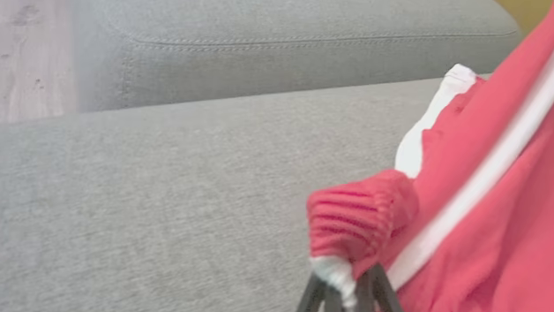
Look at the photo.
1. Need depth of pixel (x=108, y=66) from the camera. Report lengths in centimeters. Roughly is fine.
46 centimeters
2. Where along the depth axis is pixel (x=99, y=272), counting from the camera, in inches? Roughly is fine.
6 inches
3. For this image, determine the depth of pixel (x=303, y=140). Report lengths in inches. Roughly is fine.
10 inches
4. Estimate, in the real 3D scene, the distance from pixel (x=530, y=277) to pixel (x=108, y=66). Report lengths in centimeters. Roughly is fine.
43 centimeters
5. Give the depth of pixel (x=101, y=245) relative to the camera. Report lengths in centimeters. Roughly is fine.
18 centimeters
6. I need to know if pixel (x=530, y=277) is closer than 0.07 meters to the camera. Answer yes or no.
no
